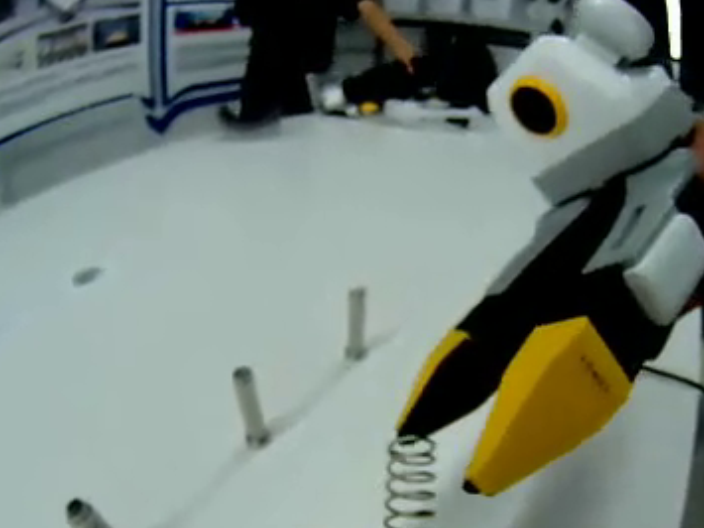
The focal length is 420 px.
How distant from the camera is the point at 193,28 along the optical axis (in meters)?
1.937

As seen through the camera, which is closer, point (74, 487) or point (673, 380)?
point (74, 487)

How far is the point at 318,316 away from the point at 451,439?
162 millimetres

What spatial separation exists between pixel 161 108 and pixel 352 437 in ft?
7.444

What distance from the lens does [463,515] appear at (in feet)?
0.647

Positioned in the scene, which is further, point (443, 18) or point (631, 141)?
point (443, 18)

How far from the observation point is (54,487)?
198mm

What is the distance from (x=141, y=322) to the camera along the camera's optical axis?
35.4cm

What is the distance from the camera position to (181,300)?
0.383 metres

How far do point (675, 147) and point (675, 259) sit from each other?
0.185 ft

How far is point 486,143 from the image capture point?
1.069 m

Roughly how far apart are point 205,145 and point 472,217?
707 mm

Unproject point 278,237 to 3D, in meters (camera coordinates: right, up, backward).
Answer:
(-0.088, 0.033, -0.501)

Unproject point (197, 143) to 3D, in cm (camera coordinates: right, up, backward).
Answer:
(-39.5, 31.7, -100.2)

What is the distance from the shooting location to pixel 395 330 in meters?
0.346

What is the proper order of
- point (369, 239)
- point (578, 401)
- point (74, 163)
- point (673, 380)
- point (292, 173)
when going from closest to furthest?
point (578, 401), point (673, 380), point (369, 239), point (292, 173), point (74, 163)

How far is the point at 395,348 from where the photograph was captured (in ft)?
1.067
